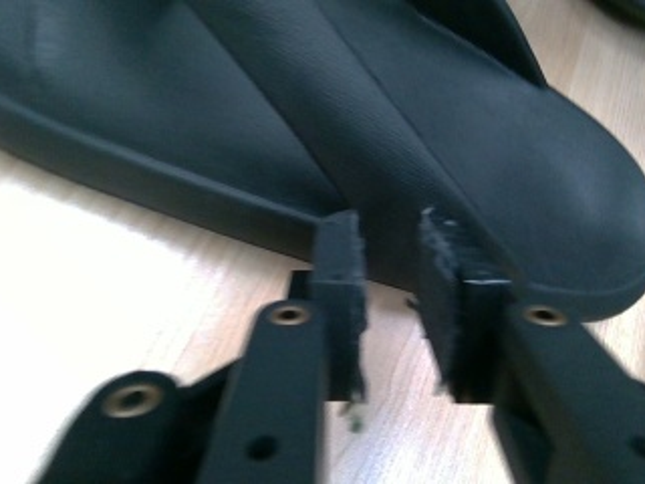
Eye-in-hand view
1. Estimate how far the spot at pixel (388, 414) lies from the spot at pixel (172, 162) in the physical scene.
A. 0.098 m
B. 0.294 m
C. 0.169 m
A. 0.098 m
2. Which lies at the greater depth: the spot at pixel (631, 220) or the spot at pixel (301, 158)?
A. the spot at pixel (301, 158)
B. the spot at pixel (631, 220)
B. the spot at pixel (631, 220)
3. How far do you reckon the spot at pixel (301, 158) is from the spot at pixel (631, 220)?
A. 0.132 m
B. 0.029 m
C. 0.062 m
A. 0.132 m
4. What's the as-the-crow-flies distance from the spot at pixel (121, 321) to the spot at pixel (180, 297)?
0.016 m.
